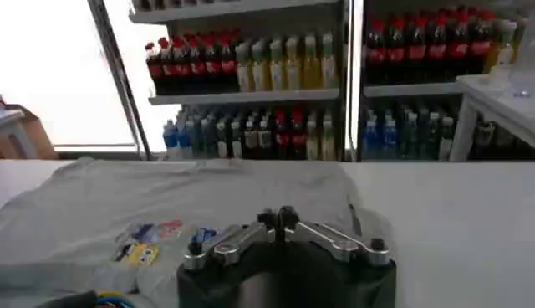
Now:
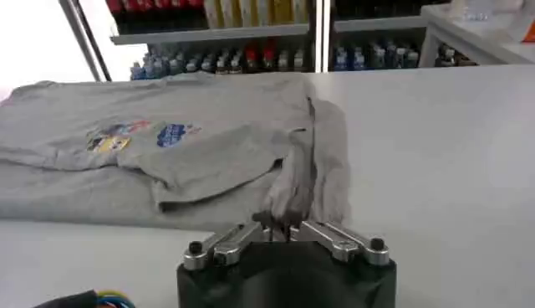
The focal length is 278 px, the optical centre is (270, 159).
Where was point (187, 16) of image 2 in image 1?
[220, 80]
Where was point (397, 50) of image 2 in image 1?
[430, 114]
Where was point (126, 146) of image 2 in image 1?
[155, 259]
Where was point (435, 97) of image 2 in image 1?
[496, 209]
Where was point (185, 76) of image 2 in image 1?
[218, 163]
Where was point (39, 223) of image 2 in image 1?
out of view
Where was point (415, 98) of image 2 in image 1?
[471, 209]
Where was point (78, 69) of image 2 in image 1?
[117, 120]
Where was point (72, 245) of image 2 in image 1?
out of view
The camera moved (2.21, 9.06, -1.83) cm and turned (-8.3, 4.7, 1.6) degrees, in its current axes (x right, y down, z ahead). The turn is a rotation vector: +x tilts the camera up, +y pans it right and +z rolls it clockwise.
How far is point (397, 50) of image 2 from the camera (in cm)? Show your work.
Same point in image 1: (430, 114)
Lens distortion: small
Corrected for the turn = (430, 114) rotated by (8.3, -4.7, -1.6) degrees = (404, 70)
Disparity in y = 70 − 50 = 20 px
Pixels from centre = 70 − 159 = -89 px
Depth = (focal length × move down − pixels from centre × move ahead) / disparity = (278 × 9.06 − (-89) × (-1.83)) / 20 = (2518.68 − 162.87) / 20 = 2355.81 / 20 = 117.8 cm
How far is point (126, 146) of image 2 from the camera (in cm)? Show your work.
Same point in image 1: (155, 259)
Lens distortion: small
Corrected for the turn = (155, 259) rotated by (8.3, -4.7, -1.6) degrees = (135, 222)
Disparity in y = 222 − 146 = 76 px
Pixels from centre = 222 − 159 = 63 px
Depth = (focal length × move down − pixels from centre × move ahead) / disparity = (278 × 9.06 − 63 × (-1.83)) / 76 = (2518.68 − (-115.29)) / 76 = 2633.97 / 76 = 34.7 cm
